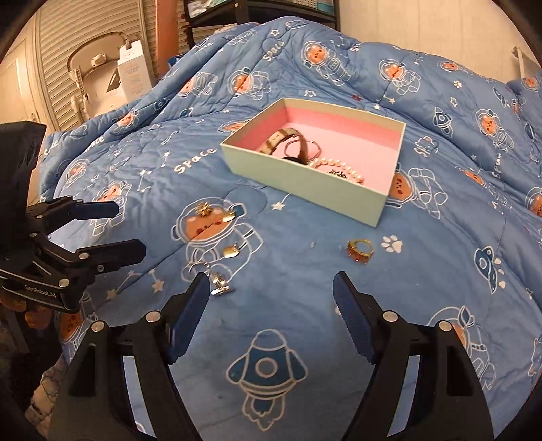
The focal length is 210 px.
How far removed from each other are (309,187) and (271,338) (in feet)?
0.469

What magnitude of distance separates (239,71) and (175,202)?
0.381 meters

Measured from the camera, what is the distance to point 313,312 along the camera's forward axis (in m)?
0.136

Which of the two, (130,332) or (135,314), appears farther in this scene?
(135,314)

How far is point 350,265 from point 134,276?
194 mm

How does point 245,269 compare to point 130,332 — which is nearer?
point 130,332

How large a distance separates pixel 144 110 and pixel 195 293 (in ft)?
1.844

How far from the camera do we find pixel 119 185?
10.70 inches

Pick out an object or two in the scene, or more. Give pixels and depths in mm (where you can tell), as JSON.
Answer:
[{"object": "folded seat", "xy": [96, 79]}, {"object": "pearl bracelet", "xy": [336, 167]}, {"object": "gold stone ring", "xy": [359, 250]}, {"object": "white carton", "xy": [134, 73], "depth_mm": 513}, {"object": "strapped watch", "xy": [275, 139], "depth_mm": 217}]

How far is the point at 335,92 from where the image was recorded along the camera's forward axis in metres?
0.407

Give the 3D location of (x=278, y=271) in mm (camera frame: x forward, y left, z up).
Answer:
(164, -6, -42)

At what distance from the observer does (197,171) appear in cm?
27.5

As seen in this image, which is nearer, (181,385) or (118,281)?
(181,385)

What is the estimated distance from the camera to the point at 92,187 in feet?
0.921

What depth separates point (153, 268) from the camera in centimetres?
16.9

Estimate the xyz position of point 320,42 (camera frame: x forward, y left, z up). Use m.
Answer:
(0.355, -0.121, 0.421)

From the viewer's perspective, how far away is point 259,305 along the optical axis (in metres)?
0.143

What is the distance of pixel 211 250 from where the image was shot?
184 mm
